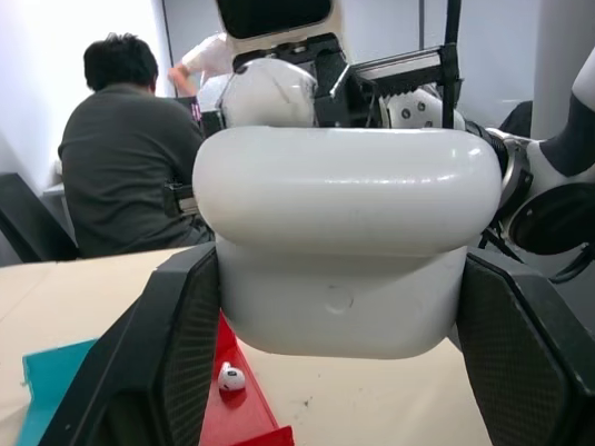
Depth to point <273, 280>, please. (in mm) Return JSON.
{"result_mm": 90}
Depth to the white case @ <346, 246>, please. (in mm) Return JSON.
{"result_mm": 78}
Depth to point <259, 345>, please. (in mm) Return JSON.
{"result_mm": 96}
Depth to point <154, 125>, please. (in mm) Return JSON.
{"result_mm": 1003}
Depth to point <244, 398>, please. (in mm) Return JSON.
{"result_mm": 361}
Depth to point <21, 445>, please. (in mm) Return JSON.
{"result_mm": 339}
